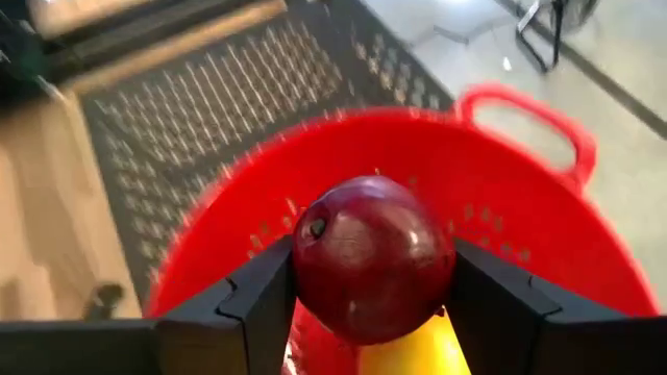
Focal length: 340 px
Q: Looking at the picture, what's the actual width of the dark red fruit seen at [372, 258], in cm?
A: 4.2 cm
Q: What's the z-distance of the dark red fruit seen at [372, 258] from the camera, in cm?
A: 8.4 cm
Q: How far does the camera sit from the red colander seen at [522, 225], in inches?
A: 5.3 in
